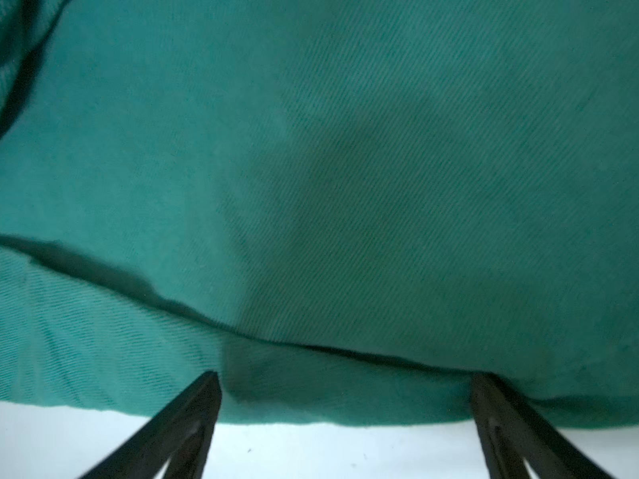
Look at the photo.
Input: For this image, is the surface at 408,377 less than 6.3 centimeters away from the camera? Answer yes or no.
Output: no
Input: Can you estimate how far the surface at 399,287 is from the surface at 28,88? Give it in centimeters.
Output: 17.0 centimeters
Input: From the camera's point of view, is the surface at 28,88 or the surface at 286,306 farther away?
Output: the surface at 28,88
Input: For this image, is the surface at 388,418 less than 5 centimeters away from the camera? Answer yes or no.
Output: no
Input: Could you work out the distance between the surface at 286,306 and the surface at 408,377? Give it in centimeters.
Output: 5.0 centimeters
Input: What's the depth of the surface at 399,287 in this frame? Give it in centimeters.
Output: 9.0 centimeters
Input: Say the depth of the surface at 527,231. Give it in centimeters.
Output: 7.9 centimeters
